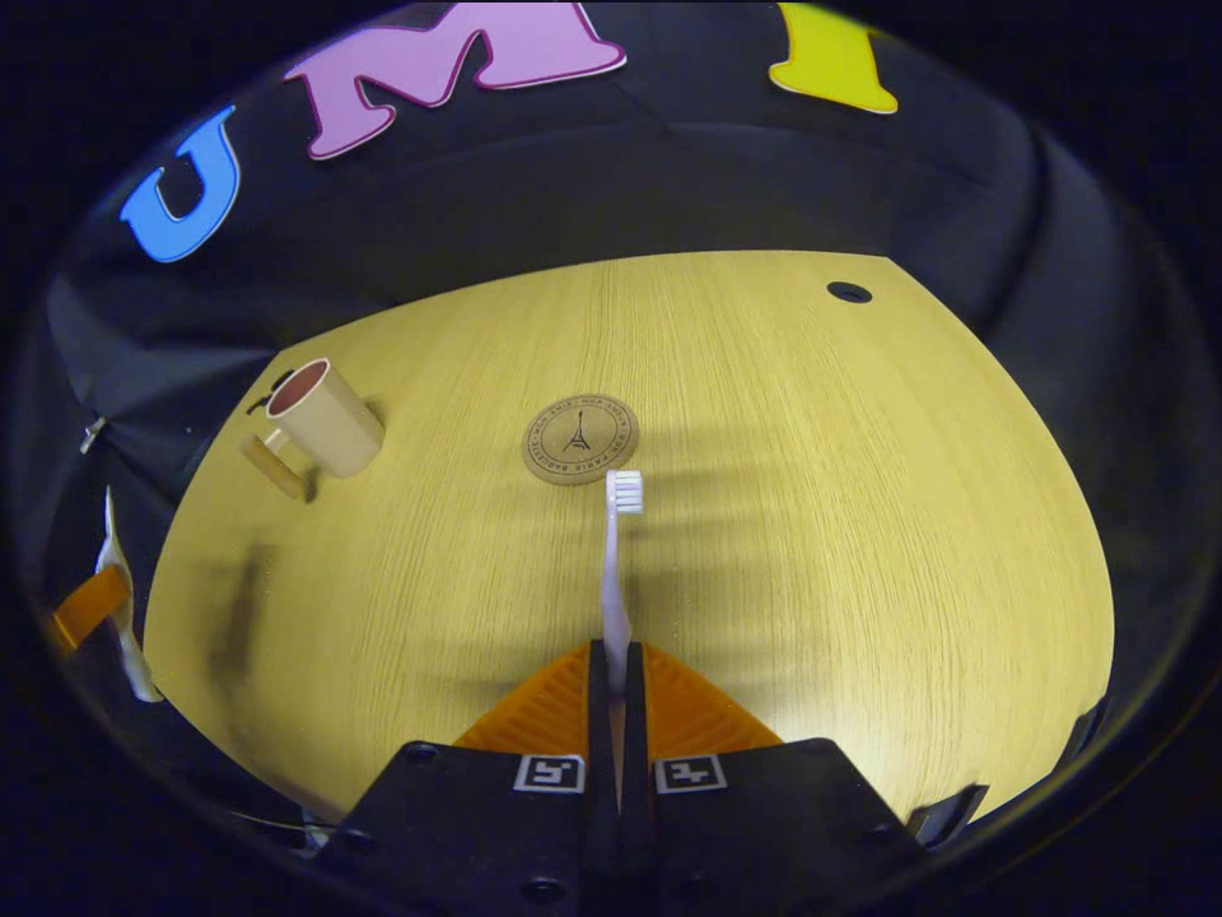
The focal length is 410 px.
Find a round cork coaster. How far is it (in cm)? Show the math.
Position in the image: (583, 428)
Edges: (524, 453), (636, 425)
Size in pixels = sqrt((636 - 524)^2 + (453 - 425)^2) = 115 px
Physical size: about 8.9 cm
Distance from the camera = focal length * physical size / size in pixels = 410 * 8.9 / 115 = 31.7 cm
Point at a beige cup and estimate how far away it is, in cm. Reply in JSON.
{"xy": [318, 412], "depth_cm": 28.2}
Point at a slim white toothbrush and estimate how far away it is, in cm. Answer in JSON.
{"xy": [624, 482], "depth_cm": 18.4}
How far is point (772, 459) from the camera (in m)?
0.268
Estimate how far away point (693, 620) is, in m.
0.213
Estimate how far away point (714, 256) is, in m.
0.474
